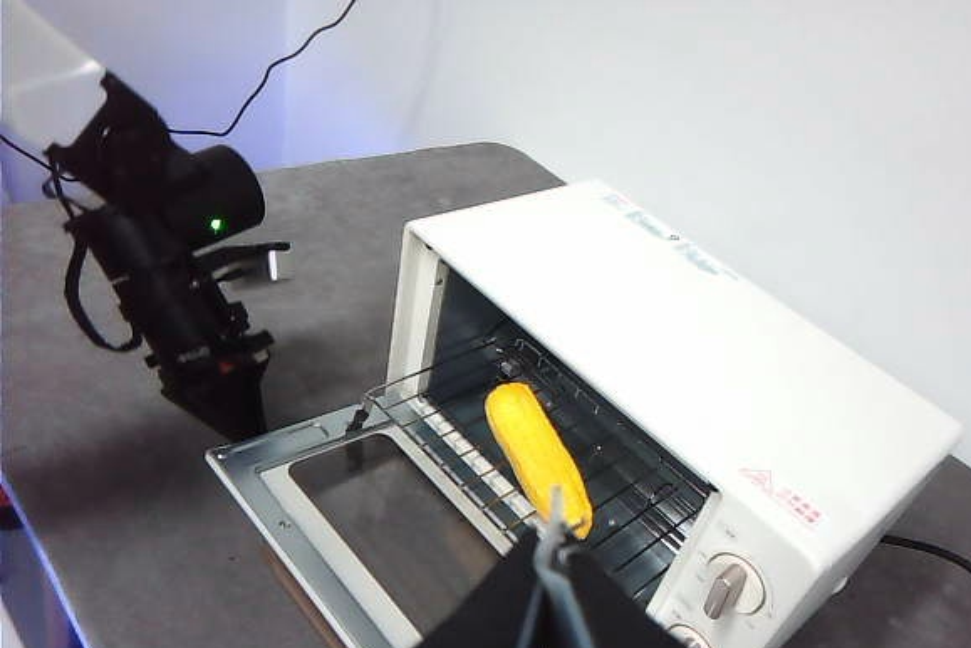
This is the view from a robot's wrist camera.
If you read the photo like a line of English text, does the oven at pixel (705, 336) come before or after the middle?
After.
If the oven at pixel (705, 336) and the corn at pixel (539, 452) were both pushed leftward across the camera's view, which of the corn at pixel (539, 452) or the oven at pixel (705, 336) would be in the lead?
The corn.
